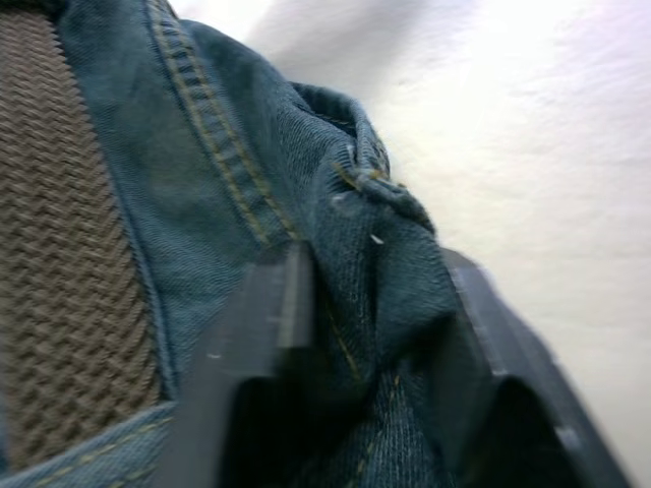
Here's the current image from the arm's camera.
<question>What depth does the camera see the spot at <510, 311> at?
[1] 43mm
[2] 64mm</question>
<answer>[2]</answer>
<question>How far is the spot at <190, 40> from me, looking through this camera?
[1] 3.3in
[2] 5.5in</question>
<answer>[2]</answer>
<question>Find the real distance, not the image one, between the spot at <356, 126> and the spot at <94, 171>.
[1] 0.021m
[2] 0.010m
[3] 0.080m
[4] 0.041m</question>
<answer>[3]</answer>
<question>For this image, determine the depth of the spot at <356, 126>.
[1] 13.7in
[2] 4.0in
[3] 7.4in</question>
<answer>[2]</answer>
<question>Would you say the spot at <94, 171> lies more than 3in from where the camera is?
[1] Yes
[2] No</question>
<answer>[1]</answer>
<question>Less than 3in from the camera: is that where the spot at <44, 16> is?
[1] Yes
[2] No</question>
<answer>[2]</answer>
